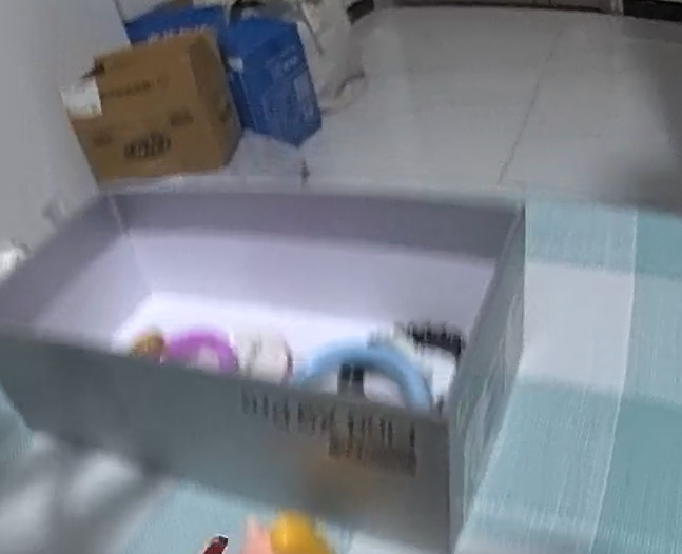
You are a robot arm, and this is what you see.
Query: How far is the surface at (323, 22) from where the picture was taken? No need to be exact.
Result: Approximately 147 centimetres.
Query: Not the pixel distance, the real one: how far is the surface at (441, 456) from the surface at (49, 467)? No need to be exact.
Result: approx 16 centimetres
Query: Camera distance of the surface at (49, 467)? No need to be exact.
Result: 22 centimetres from the camera.
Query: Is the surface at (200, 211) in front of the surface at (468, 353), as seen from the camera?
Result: No.
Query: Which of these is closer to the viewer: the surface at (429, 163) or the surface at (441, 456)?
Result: The surface at (441, 456) is closer.
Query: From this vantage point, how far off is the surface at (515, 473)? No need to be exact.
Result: Maybe 19 centimetres.
